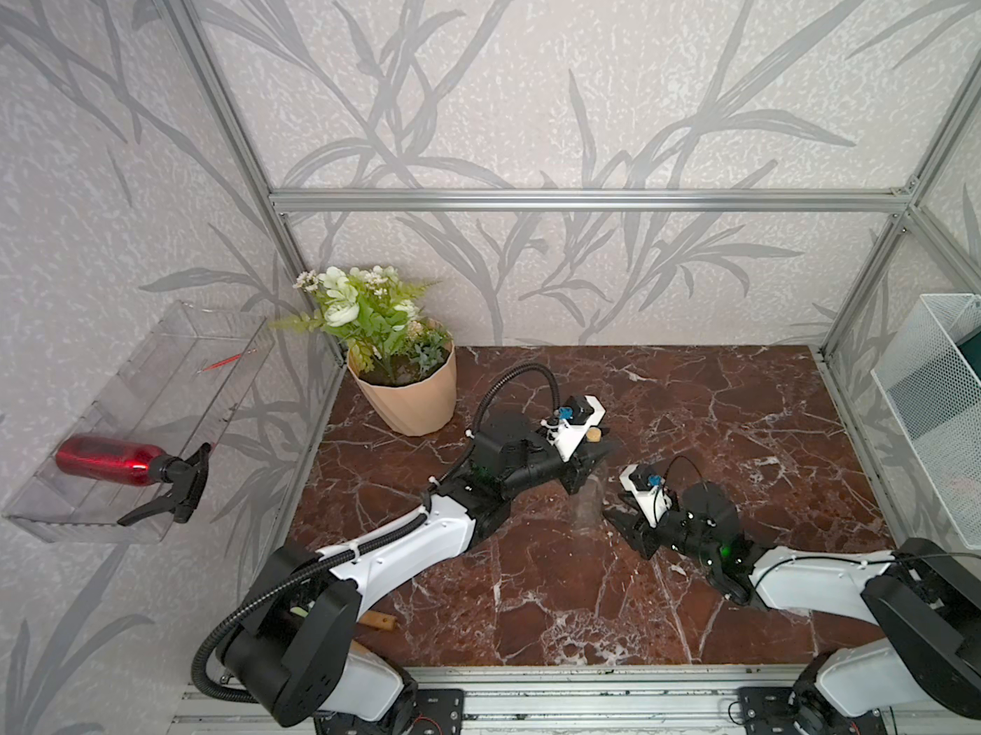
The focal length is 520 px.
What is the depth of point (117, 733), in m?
0.66
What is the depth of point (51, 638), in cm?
57.8
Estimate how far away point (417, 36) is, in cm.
78.2
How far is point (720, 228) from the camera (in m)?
1.04
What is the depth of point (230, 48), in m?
0.79
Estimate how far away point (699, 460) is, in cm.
103.9
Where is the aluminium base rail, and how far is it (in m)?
(483, 711), 0.766 m
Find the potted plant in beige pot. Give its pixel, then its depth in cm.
(403, 363), 103.7 cm
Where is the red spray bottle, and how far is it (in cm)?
(113, 459), 55.1 cm
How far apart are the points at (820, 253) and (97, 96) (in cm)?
119.9
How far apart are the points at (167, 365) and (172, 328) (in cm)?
5.5
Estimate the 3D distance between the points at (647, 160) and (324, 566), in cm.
83.0
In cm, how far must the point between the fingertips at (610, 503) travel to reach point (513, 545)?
19.9
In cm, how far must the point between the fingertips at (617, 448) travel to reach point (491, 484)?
21.5
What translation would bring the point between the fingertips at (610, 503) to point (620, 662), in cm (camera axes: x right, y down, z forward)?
1.0, 23.5, -5.8
